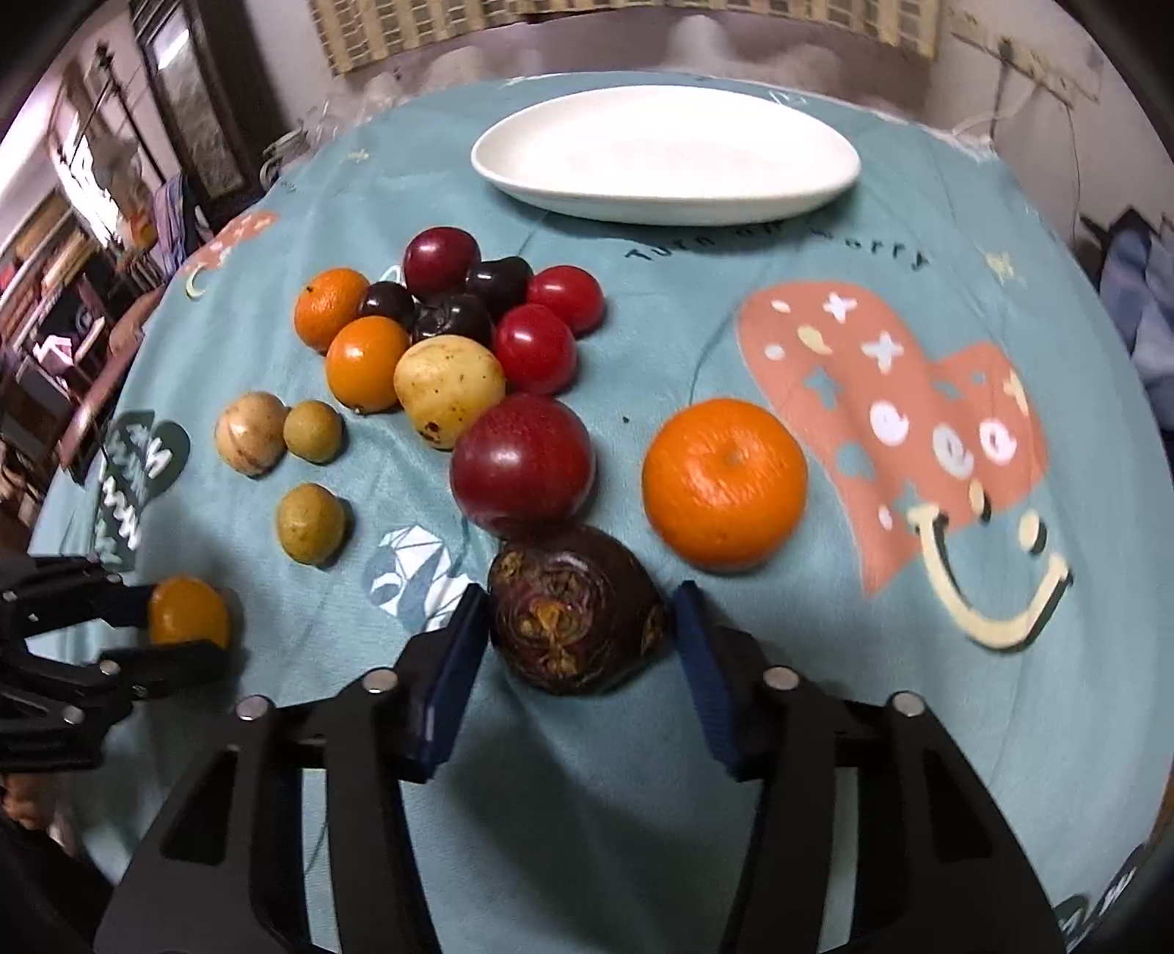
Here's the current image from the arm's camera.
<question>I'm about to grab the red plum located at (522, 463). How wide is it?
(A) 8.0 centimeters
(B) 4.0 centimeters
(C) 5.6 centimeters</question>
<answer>B</answer>
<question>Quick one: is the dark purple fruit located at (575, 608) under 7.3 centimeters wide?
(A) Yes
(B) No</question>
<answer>A</answer>
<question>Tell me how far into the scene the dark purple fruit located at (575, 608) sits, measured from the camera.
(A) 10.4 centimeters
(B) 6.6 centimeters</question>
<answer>A</answer>
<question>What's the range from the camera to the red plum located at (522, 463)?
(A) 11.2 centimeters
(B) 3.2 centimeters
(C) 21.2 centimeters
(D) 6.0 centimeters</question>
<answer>A</answer>
